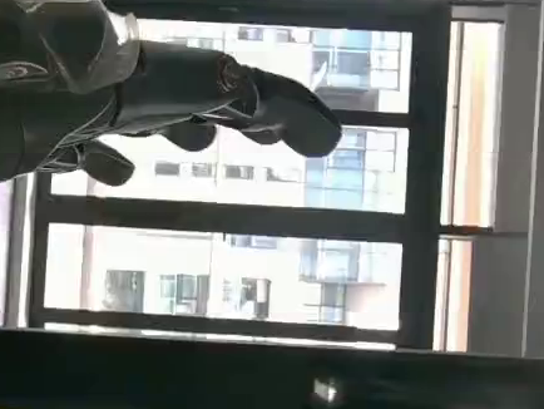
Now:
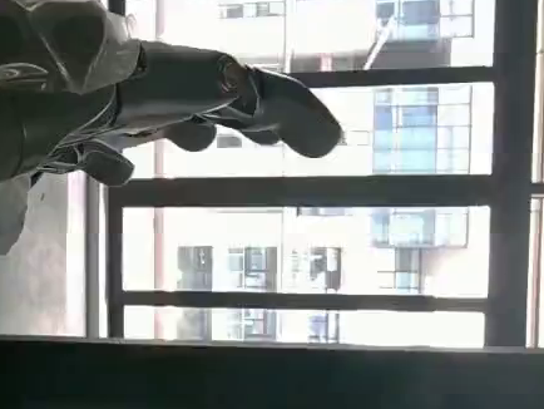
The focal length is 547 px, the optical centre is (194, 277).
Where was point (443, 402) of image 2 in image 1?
[304, 396]
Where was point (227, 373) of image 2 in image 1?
[95, 362]
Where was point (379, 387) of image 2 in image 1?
[244, 380]
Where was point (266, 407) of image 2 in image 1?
[132, 398]
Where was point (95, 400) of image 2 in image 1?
out of view
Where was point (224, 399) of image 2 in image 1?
[91, 389]
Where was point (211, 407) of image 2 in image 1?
[77, 396]
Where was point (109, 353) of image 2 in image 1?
out of view
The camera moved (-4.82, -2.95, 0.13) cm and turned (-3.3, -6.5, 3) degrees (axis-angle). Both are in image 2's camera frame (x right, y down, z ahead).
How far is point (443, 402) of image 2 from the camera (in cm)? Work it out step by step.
Same point in image 1: (304, 396)
Lens distortion: small
Corrected for the turn = (304, 396) rotated by (3.3, 6.5, -3) degrees = (374, 359)
Parallax in x = 374 - 443 = -69 px
Pixels from centre = 374 - 194 = 180 px
Depth = (focal length * move right - pixels from centre * move ahead) / parallax = (547 * (-4.82) - 180 * 0.13) / (-69) = (-2636.54 - 23.4) / (-69) = -2659.94 / (-69) = 38.5 cm
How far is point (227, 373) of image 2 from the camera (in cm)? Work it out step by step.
Same point in image 1: (95, 362)
Lens distortion: small
Corrected for the turn = (95, 362) rotated by (3.3, 6.5, -3) degrees = (162, 332)
Parallax in x = 162 - 227 = -65 px
Pixels from centre = 162 - 194 = -32 px
Depth = (focal length * move right - pixels from centre * move ahead) / parallax = (547 * (-4.82) - (-32) * 0.13) / (-65) = (-2636.54 - (-4.16)) / (-65) = -2632.38 / (-65) = 40.5 cm
